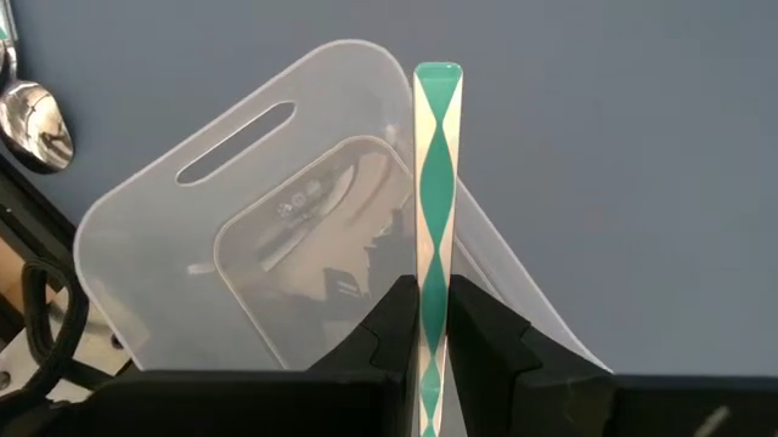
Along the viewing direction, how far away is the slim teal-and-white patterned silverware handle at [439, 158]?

8cm.

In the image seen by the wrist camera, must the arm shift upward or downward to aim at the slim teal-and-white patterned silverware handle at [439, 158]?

Up.

